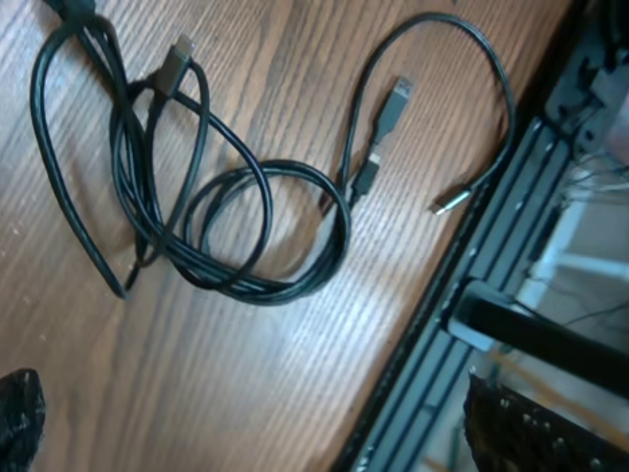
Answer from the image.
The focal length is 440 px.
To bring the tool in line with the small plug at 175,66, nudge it left.
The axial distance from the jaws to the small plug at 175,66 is 16cm.
